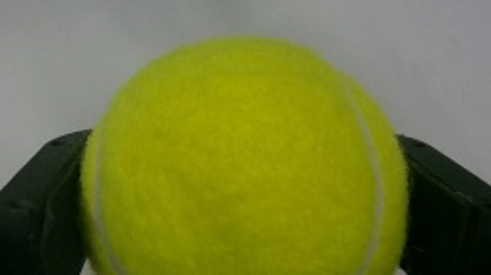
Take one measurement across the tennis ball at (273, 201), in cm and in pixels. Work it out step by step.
True span ~ 6.0 cm
Opposite edges: (84, 201), (406, 201)
Span in the image = 406 - 84 = 322 px
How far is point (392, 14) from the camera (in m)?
0.169
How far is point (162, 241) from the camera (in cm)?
7.0
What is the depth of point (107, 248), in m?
0.075
